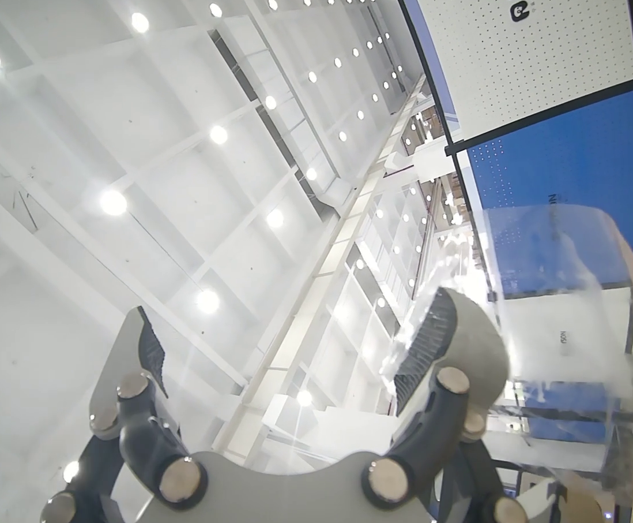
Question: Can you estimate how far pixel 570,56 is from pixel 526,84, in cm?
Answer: roughly 23.4 cm

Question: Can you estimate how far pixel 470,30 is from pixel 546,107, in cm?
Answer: roughly 63.1 cm

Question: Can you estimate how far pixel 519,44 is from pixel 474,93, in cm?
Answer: roughly 31.4 cm

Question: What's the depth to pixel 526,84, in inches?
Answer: 66.5 in from the camera.

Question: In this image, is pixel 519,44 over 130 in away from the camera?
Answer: no

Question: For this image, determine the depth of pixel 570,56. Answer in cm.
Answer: Depth: 154.7 cm.

